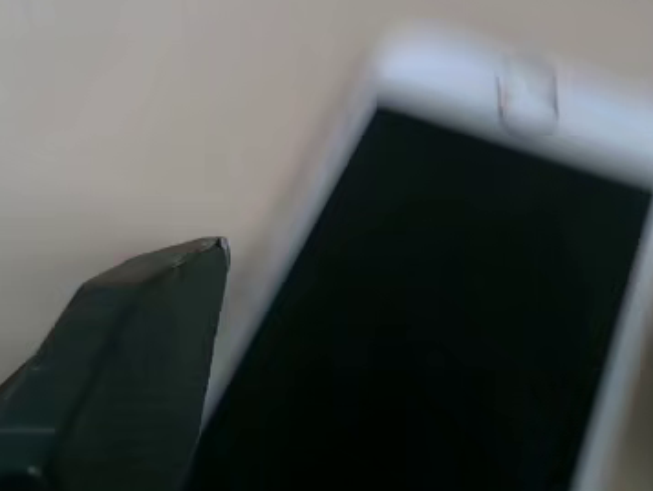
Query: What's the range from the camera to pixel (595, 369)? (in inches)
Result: 3.9 in from the camera.
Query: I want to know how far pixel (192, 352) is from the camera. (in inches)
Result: Roughly 3.4 in from the viewpoint.
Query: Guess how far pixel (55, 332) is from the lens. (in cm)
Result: Roughly 7.0 cm.
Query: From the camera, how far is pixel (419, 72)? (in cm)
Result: Estimated at 12.5 cm.
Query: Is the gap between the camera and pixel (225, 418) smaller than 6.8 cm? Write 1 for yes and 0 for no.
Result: 0
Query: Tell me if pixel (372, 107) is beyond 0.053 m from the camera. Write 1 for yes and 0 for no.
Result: 1
